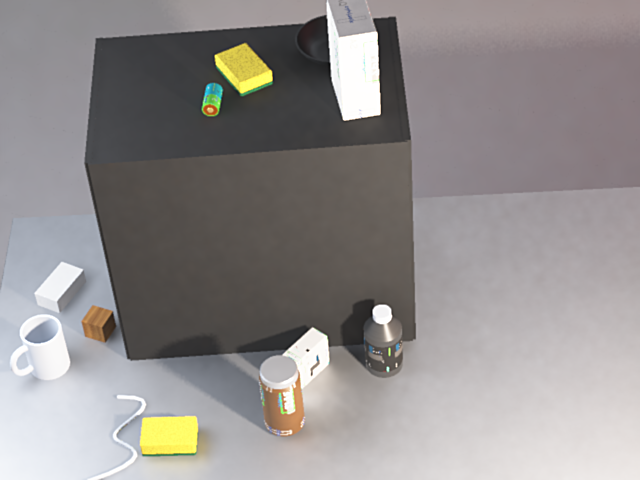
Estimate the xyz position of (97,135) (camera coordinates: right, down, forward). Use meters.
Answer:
(-0.346, -0.163, 2.502)

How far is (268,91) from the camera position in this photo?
8.377ft

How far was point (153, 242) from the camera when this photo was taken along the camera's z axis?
2.579m

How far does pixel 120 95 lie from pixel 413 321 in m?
0.630

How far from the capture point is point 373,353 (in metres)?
2.684

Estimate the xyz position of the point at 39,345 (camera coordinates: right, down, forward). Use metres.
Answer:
(-0.470, 0.177, 2.698)

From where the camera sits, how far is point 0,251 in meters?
3.846

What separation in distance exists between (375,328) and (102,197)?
1.650ft

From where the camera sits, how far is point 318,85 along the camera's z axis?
2.556 metres

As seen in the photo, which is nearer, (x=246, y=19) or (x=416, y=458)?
(x=416, y=458)

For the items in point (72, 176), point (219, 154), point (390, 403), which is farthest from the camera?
point (72, 176)

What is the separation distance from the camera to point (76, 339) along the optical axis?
282.3 centimetres

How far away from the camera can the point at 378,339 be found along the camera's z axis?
265.6 cm

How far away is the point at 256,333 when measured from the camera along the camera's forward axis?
9.003 ft

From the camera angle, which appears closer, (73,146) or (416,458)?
(416,458)

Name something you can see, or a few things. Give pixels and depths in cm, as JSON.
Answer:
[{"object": "sponge", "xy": [169, 436], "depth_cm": 261.8}, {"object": "mug", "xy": [42, 348], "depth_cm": 270.4}]

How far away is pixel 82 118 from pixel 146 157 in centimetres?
176.2

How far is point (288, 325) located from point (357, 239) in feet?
0.761
